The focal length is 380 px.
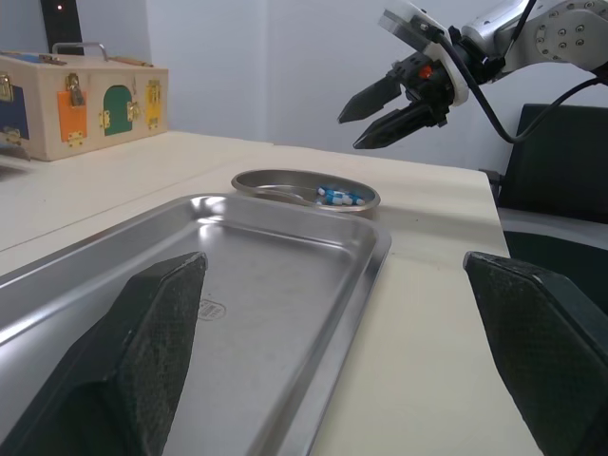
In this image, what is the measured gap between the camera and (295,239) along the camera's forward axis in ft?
1.144

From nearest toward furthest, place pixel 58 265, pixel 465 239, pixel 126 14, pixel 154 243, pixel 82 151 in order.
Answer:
pixel 58 265
pixel 154 243
pixel 465 239
pixel 82 151
pixel 126 14

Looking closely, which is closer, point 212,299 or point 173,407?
point 173,407

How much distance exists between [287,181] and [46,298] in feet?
1.025

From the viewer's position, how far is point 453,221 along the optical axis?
413 mm

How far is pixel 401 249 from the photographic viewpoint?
34.2 centimetres

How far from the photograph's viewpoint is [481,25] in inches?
13.75

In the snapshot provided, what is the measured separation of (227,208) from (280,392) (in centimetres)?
22.8

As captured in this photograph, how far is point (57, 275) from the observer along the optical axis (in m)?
0.247

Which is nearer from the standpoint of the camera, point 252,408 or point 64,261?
point 252,408

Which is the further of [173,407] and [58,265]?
[58,265]

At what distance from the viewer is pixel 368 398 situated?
0.184 meters

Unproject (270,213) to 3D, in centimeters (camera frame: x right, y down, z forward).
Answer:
(-3.3, -1.6, 36.3)

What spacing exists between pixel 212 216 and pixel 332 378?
0.805ft

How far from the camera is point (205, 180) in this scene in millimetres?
510

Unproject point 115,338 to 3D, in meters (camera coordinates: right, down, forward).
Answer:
(-0.031, 0.018, 0.061)

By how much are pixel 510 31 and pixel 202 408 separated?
0.388 m

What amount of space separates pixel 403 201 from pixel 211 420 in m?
0.362

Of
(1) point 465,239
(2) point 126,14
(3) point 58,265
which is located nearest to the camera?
(3) point 58,265

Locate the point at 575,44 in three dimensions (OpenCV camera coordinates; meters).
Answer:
(0.229, -0.157, 0.314)

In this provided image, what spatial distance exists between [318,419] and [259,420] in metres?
0.033

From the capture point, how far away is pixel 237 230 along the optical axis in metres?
0.364

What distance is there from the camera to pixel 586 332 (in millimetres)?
61
